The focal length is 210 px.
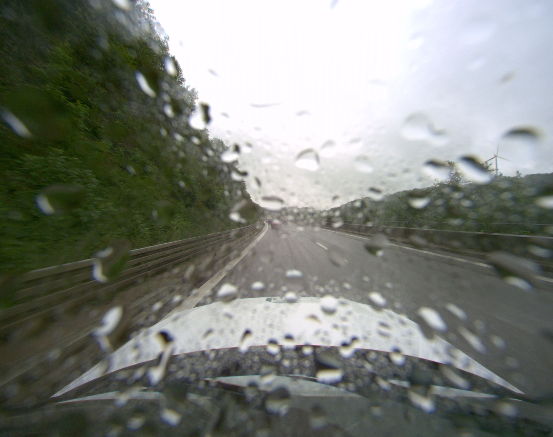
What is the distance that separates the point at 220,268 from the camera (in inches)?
266

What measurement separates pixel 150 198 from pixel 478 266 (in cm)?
1284

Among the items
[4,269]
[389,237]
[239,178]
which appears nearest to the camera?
[4,269]

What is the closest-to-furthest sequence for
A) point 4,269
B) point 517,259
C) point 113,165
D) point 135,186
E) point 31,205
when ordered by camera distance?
point 4,269 → point 31,205 → point 517,259 → point 135,186 → point 113,165

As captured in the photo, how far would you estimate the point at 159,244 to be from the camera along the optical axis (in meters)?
6.07

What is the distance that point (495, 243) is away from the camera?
7.64m

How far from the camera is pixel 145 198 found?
9020 millimetres

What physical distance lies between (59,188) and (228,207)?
15133mm

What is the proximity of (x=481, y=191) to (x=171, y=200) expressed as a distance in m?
27.2

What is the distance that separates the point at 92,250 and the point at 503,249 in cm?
1240

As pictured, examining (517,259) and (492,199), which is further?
(492,199)

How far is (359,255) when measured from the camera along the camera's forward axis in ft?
28.2

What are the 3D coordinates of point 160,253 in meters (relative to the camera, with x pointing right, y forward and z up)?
(-2.97, 5.45, -0.90)

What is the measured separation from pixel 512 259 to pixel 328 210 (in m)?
60.5

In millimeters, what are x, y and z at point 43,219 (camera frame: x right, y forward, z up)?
(-5930, 5440, -27)

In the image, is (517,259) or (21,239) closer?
(21,239)

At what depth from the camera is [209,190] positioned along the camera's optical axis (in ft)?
64.5

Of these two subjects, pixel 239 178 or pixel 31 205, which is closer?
pixel 31 205

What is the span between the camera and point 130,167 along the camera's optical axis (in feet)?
37.5

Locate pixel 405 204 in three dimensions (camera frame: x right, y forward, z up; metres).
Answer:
(14.50, 23.46, 1.60)

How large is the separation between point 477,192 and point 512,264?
56.5ft

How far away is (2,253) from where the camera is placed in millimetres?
3946

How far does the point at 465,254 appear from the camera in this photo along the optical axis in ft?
26.6
